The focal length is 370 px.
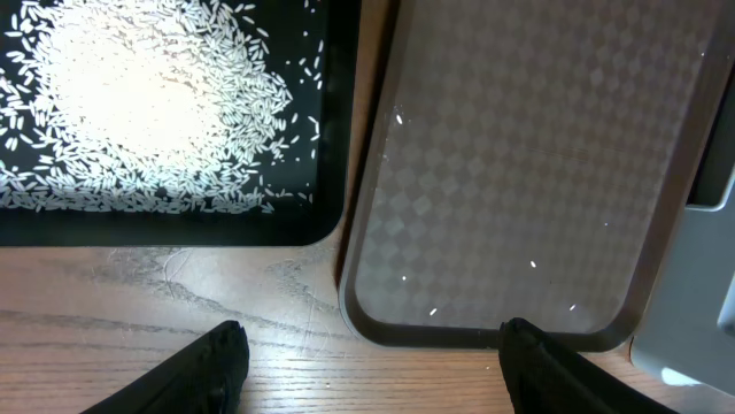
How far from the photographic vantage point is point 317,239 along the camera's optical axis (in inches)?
8.15

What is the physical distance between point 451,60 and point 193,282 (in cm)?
22.0

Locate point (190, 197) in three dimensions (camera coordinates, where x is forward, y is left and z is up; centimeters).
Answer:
(21.8, 10.6, 0.6)

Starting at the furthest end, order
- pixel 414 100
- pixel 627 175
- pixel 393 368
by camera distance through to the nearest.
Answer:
pixel 627 175 → pixel 393 368 → pixel 414 100

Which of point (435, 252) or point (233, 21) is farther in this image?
point (435, 252)

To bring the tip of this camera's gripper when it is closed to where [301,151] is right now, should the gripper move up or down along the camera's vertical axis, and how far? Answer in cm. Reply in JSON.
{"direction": "up", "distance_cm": 6.9}

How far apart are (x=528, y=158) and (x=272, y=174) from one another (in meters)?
0.189

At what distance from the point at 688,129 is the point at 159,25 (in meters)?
0.411

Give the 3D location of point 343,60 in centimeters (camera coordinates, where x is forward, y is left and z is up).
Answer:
(21.8, 1.6, 8.6)

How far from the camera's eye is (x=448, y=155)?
0.262m

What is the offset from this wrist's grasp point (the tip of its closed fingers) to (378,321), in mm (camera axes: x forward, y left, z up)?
(178, -7, -49)

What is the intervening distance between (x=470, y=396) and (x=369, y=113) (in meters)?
0.253

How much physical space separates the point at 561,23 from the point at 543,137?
8.1cm

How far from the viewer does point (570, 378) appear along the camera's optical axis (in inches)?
2.50

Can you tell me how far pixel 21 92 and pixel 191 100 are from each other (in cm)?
7.8

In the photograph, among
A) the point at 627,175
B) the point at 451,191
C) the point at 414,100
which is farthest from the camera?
the point at 627,175

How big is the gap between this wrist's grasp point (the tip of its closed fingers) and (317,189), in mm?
153

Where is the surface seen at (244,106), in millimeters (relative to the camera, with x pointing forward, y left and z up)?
(216, 74, 59)

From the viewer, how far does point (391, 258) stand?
0.266 m

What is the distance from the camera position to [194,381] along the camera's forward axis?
0.076 metres

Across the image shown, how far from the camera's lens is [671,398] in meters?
0.407

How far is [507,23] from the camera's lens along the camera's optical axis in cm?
25.5

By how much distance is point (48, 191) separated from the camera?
0.197m

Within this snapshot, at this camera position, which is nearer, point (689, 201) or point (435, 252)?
point (435, 252)

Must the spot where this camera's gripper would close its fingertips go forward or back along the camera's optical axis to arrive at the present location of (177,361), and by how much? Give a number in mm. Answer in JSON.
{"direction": "back", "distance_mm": 22}

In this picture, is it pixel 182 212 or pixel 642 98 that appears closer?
pixel 182 212

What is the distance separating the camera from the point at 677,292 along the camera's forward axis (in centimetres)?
34.8
